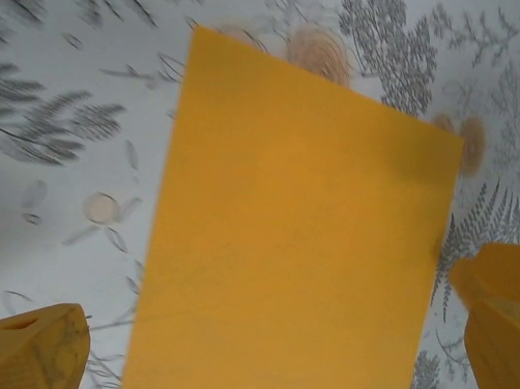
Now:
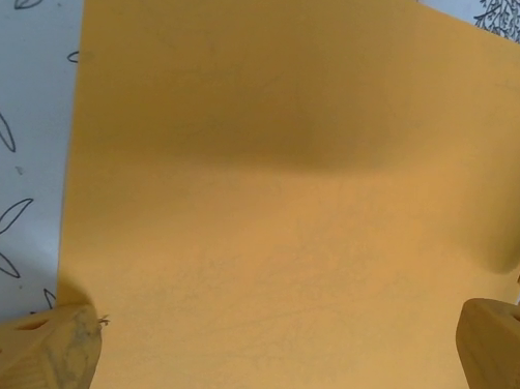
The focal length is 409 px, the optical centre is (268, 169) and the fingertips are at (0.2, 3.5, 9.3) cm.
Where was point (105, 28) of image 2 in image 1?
[188, 99]
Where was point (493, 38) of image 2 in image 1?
[392, 110]
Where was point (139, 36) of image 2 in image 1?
[204, 104]
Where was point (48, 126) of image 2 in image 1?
[154, 154]
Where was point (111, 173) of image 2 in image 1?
[183, 185]
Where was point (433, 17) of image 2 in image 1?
[357, 97]
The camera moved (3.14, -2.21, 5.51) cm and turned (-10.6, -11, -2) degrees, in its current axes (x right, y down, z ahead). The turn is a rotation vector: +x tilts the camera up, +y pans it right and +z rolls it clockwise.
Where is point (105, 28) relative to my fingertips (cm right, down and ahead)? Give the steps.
Same point in image 1: (188, 99)
Lens distortion: small
With the camera's turn undone = (188, 99) rotated by (10.6, 11, 2) degrees = (270, 18)
Shift in x = 270 − 105 = 165 px
Pixels from centre = 270 − 268 = 2 px
Depth = (focal length × move right − pixels from centre × move ahead) / shift = (409 × 3.14 − 2 × 5.51) / 165 = (1284.26 − 11.02) / 165 = 1273.24 / 165 = 7.7 cm
Right of the camera = (x − centre x) × depth / focal length = (105 − 268) × 7.7 / 409 = -3.1 cm
Down from the camera = (y − centre y) × depth / focal length = (28 − 169) × 7.7 / 409 = -2.7 cm
Offset = (right, down, depth) − fingertips = (-3.1, -2.7, 7.7) − (0.2, 3.5, 9.3) = (-3.3, -6.2, -1.6) cm
Would closing now pinch that exact spot? no
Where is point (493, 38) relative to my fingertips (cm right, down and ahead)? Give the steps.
Same point in image 1: (392, 110)
Lens distortion: small, but the point shifts too little to triangulate reliably
Estimated depth ≈ 12.6 cm
Right of the camera = (x − centre x) × depth / focal length = (493 − 268) × 12.6 / 409 = 6.9 cm
Down from the camera = (y − centre y) × depth / focal length = (38 − 169) × 12.6 / 409 = -4.0 cm
Offset = (right, down, depth) − fingertips = (6.9, -4.0, 12.6) − (0.2, 3.5, 9.3) = (6.7, -7.5, 3.3) cm
Would closing now pinch that exact spot? no
